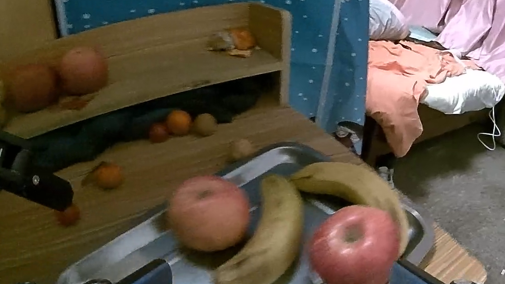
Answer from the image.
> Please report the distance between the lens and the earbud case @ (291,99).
Not in this picture
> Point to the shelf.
(168,60)
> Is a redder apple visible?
Yes
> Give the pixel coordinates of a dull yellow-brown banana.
(265,245)
